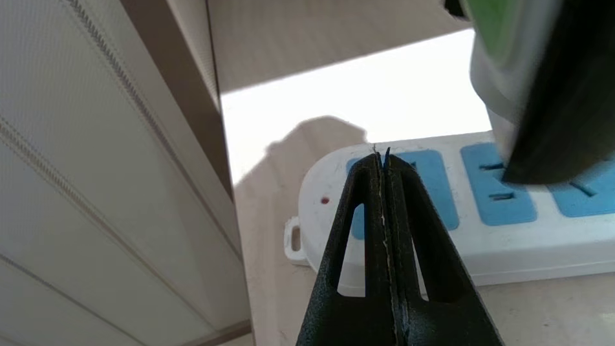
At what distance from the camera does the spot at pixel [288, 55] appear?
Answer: approximately 12.7 in
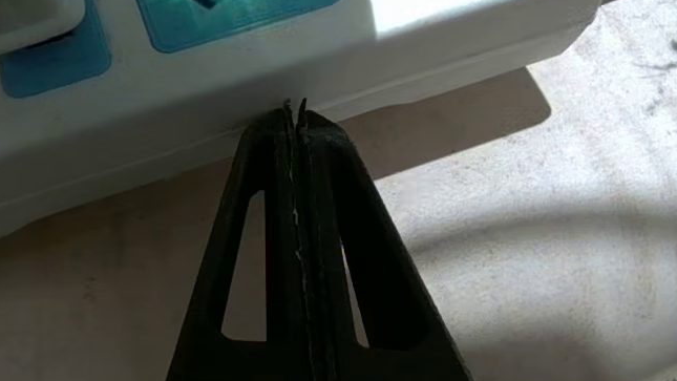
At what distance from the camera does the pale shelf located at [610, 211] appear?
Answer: approximately 7.4 in
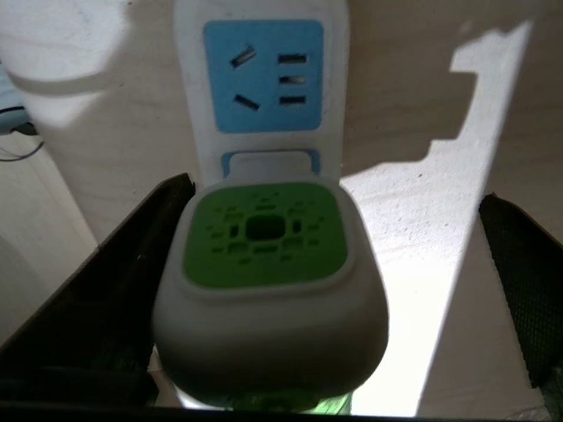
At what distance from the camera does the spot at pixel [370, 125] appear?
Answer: approximately 6.3 in
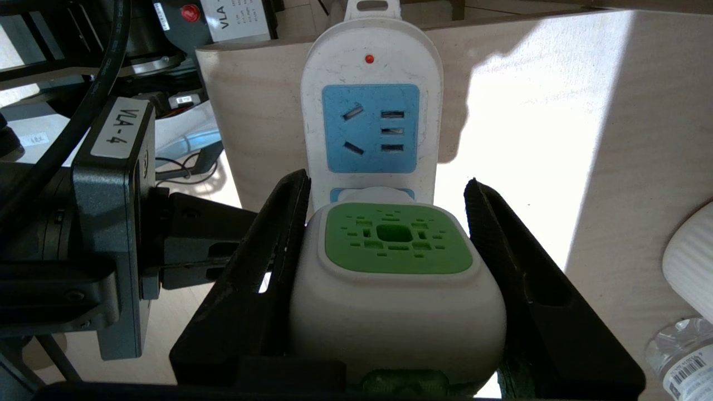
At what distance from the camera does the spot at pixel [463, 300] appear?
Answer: approximately 2.8 in
